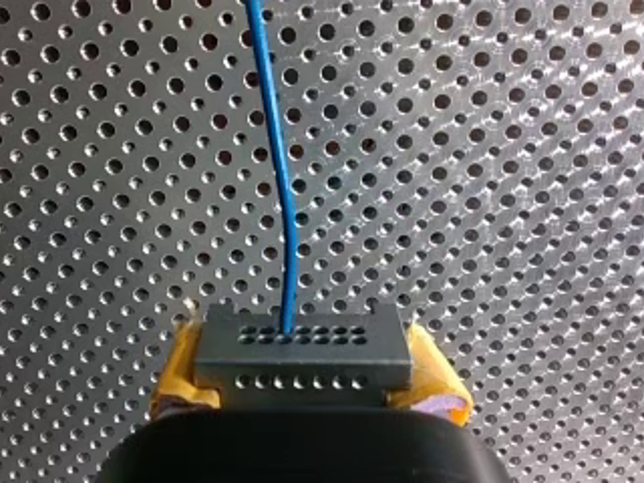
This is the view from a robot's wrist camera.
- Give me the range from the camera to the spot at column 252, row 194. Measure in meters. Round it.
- about 0.34 m
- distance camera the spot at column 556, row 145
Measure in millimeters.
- about 349 mm
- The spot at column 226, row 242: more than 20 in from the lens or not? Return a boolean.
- false
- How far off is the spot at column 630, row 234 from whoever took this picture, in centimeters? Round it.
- about 38 cm
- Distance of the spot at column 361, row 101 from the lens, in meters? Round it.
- about 0.33 m
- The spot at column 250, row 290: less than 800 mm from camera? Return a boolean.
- true
